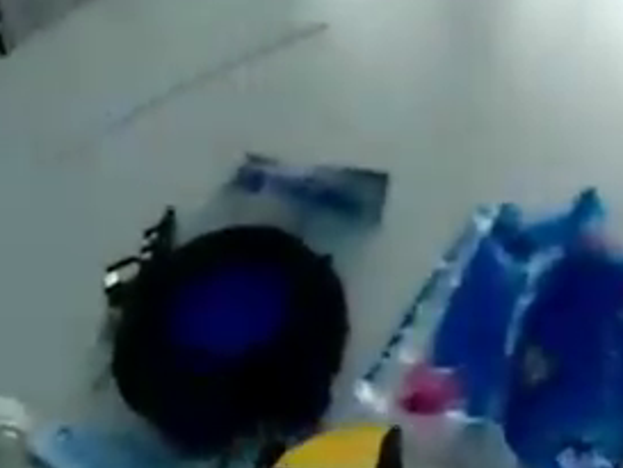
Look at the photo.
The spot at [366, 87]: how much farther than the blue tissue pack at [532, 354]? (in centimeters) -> 19.6 centimetres
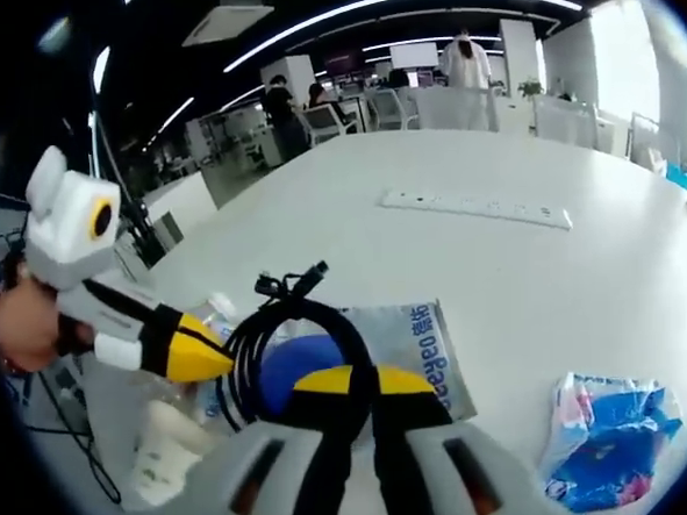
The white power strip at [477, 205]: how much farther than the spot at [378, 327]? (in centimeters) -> 12.4 centimetres
